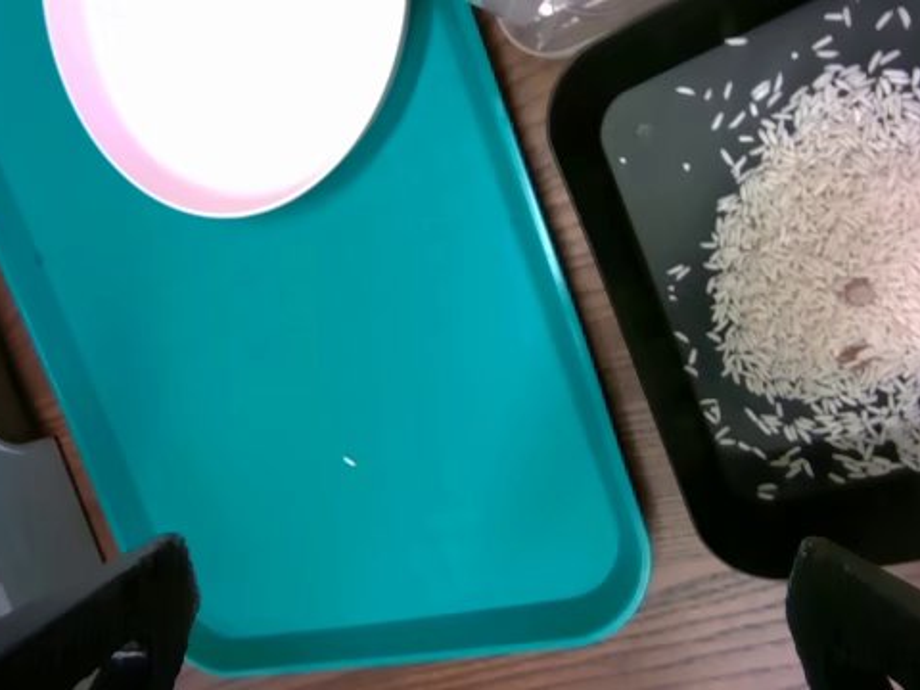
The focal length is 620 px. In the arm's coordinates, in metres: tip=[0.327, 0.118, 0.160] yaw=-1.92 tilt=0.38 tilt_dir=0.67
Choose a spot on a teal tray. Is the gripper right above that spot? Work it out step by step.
Teal tray: at (347, 326)
Where the gripper would land: (620, 348)
Error right in the picture ~ -0.128 m
Error up in the picture ~ -0.005 m (measured in the arm's xy plane; from this camera angle, the point appears above the landing spot)
Picture right, in the arm's axes = (cos(yaw), sin(yaw)) = (cos(-1.92), sin(-1.92)) = (-0.342, -0.940)
Picture up, in the arm's axes = (-sin(yaw), cos(yaw)) = (0.940, -0.342)
Move = error right * picture right + error up * picture up = -0.128 * (-0.342, -0.940) + (-0.005) * (0.940, -0.342) = (0.039, 0.122) m
New position = tip + move = (0.327, 0.118) + (0.039, 0.122) = (0.366, 0.240) m
Distance to move = sqrt(0.039**2 + 0.122**2) = 0.128 m
Lined up (within 0.02 m)? 0.128 >= 0.02, so no
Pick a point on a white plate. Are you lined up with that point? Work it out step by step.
White plate: at (229, 89)
Where the gripper would land: (620, 348)
Error right in the picture ~ -0.182 m
Error up in the picture ~ 0.102 m
Picture right, in the arm's axes = (cos(yaw), sin(yaw)) = (cos(-1.92), sin(-1.92)) = (-0.342, -0.940)
Picture up, in the arm's axes = (-sin(yaw), cos(yaw)) = (0.940, -0.342)
Move = error right * picture right + error up * picture up = -0.182 * (-0.342, -0.940) + 0.102 * (0.940, -0.342) = (0.158, 0.136) m
New position = tip + move = (0.327, 0.118) + (0.158, 0.136) = (0.485, 0.254) m
Distance to move = sqrt(0.158**2 + 0.136**2) = 0.208 m
Lined up (within 0.02 m)? 0.208 >= 0.02, so no
